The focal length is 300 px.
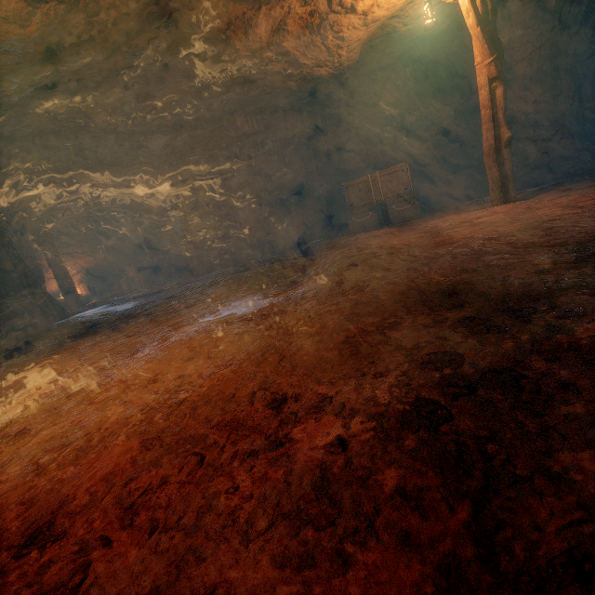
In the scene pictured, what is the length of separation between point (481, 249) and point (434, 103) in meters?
10.4

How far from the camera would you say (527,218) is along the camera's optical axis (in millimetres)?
4352

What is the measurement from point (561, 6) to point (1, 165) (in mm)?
15591

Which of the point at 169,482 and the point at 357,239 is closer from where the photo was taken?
the point at 169,482

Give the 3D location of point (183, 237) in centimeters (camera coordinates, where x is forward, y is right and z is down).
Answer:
(1162, -445, -234)

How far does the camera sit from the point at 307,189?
44.8 feet

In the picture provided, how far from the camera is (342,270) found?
12.9ft

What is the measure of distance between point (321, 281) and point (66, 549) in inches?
123

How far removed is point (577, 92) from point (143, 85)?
13.3 m

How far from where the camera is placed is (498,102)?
19.8ft

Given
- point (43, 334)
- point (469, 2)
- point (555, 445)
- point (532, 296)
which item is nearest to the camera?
point (555, 445)

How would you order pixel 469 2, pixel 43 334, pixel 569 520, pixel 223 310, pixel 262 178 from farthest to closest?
1. pixel 262 178
2. pixel 43 334
3. pixel 469 2
4. pixel 223 310
5. pixel 569 520

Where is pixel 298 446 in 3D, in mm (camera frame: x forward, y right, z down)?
(1235, 6, 620)

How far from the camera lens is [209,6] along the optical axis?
510 centimetres

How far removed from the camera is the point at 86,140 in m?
9.16

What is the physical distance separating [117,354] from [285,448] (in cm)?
282

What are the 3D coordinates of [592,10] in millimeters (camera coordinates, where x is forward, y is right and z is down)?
(8703, 8635, -8390)

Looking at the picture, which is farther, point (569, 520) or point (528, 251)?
point (528, 251)

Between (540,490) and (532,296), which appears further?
(532,296)

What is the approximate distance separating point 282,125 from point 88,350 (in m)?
10.7

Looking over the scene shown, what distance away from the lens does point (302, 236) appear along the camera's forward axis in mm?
12445

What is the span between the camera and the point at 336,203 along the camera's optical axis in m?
13.6

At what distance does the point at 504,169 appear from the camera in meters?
6.39
